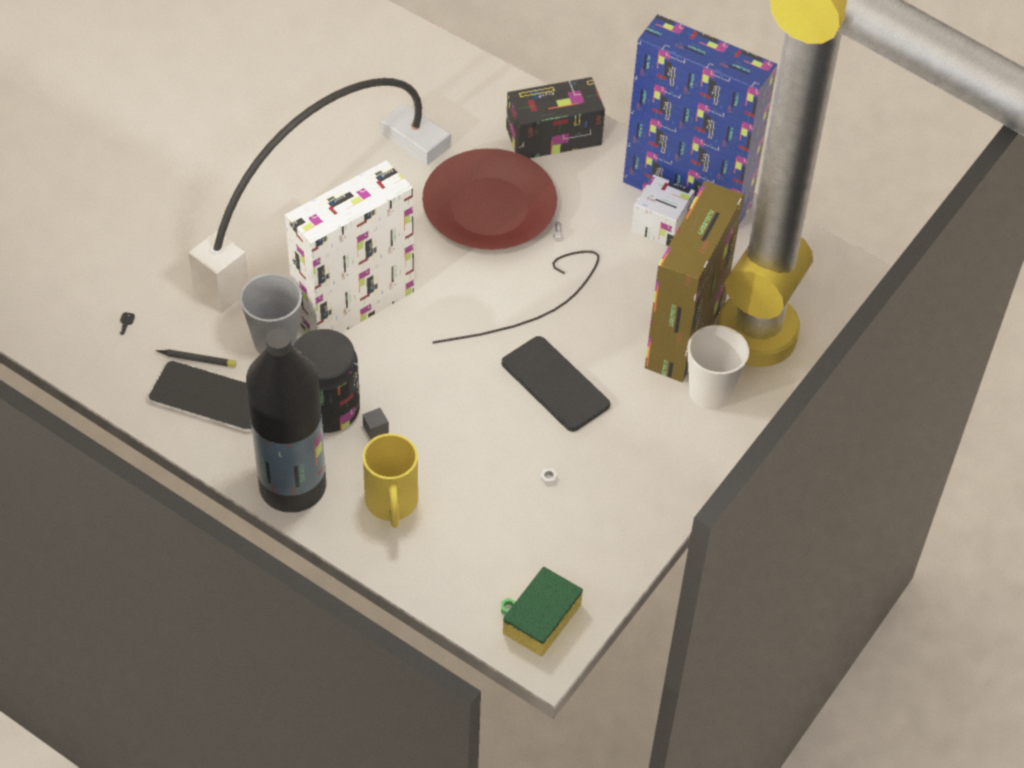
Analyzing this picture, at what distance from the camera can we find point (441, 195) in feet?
9.947

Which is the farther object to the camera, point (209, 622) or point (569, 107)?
point (569, 107)

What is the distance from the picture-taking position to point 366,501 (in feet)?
8.895

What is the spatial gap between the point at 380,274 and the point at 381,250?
0.159 feet

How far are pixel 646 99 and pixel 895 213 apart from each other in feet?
3.951

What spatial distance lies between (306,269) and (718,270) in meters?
0.546

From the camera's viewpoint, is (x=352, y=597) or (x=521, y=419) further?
(x=352, y=597)

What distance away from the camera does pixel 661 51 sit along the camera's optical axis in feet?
9.294

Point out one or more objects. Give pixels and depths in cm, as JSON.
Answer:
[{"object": "bottle", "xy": [286, 425], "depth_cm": 255.8}]

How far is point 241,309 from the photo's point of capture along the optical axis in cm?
291.0

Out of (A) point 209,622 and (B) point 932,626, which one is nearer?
(A) point 209,622

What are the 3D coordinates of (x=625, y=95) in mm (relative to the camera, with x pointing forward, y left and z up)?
(4154, -224, 570)

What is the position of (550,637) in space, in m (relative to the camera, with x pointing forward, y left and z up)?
(2.585, -0.047, -0.312)

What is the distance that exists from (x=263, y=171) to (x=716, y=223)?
0.716 meters

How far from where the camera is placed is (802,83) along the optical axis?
8.106 feet

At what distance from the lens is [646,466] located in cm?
277.3

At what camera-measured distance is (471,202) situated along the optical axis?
303.4cm

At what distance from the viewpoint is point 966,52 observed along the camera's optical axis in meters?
2.339
